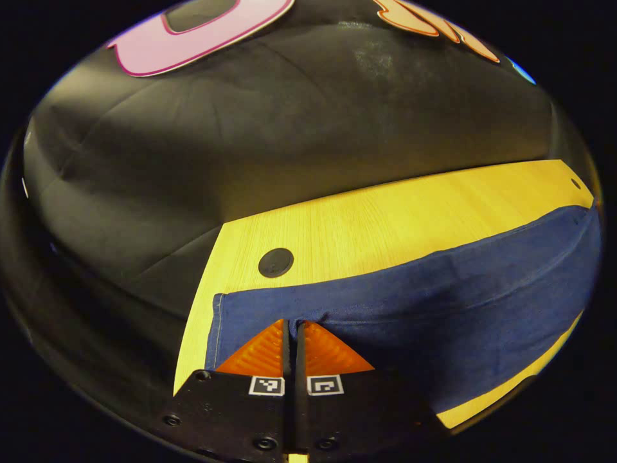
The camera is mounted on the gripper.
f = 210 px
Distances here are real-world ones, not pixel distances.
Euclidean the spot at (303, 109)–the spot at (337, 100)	1.4 in
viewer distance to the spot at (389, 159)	8.9 in
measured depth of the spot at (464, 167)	8.8 in
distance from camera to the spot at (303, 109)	6.7 in
